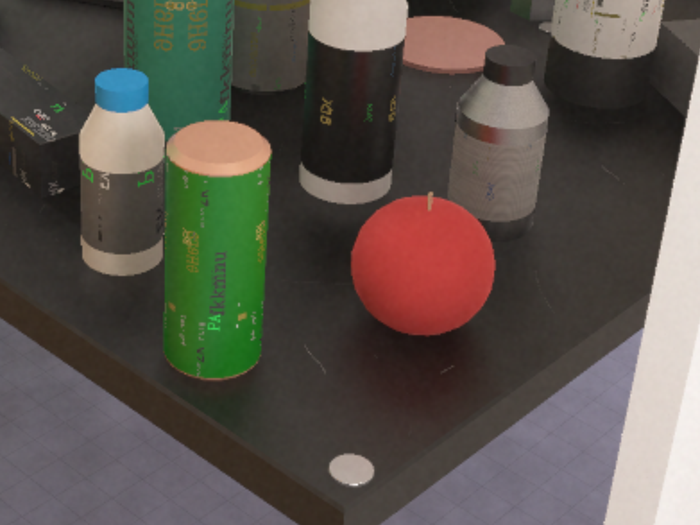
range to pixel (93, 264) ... 899 mm
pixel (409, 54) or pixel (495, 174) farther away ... pixel (409, 54)
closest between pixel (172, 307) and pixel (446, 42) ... pixel (172, 307)
